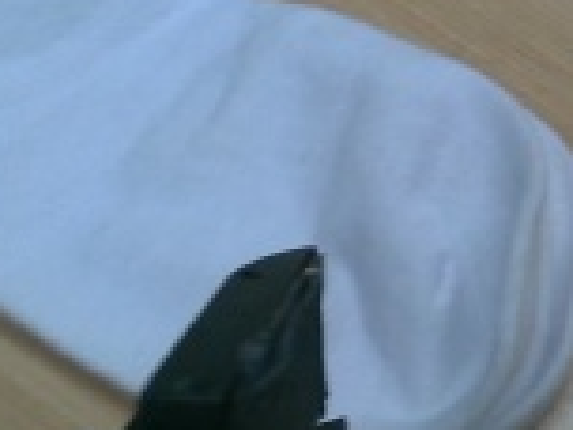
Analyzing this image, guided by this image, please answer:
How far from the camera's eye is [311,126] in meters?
0.159

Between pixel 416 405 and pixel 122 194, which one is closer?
pixel 416 405

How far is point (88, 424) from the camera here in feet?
0.491

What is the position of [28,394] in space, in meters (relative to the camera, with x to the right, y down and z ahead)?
(-0.044, 0.032, 0.155)

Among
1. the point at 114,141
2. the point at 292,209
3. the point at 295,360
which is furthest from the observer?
the point at 114,141

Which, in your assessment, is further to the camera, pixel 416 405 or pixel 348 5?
pixel 348 5

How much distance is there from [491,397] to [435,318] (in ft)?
0.052

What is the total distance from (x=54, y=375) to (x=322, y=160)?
0.200 feet

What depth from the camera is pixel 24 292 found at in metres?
0.164

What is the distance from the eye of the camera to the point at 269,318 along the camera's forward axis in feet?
0.270

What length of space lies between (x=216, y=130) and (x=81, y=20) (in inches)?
1.77

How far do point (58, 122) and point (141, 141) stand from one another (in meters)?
0.019

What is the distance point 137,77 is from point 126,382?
2.60 inches

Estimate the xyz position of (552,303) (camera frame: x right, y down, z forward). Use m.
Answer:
(0.045, 0.015, 0.134)

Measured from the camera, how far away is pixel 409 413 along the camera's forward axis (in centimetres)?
12.9

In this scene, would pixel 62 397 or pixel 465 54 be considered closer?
pixel 62 397

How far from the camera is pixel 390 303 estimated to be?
0.446 ft

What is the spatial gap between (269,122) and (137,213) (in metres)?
0.030

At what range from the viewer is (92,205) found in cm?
16.8

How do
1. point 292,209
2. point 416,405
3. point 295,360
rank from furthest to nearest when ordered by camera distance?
1. point 292,209
2. point 416,405
3. point 295,360

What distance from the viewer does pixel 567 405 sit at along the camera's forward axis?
0.431 ft

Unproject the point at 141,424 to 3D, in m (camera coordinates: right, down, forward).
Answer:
(-0.012, 0.018, 0.072)

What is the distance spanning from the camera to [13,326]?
0.162m
